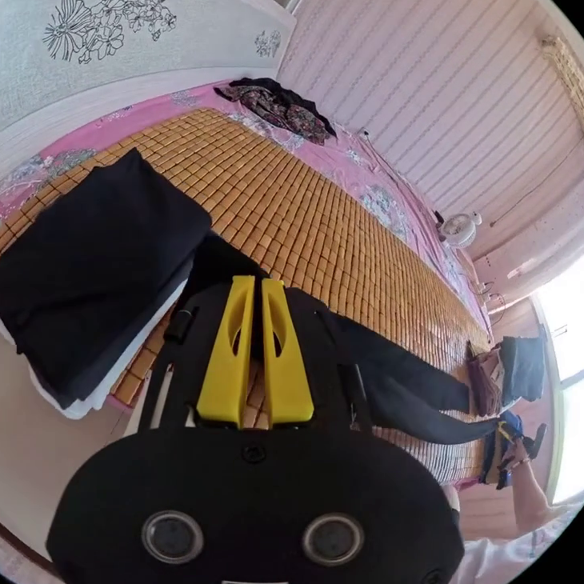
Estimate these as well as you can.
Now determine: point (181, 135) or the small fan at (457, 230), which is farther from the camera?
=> the small fan at (457, 230)
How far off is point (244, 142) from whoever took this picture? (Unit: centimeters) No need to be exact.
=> roughly 66 centimeters
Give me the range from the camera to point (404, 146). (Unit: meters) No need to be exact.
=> roughly 1.61 meters
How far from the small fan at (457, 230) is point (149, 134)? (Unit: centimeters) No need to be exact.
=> roughly 178 centimeters
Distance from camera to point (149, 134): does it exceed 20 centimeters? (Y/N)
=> Y
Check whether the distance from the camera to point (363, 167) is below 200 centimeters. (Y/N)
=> Y
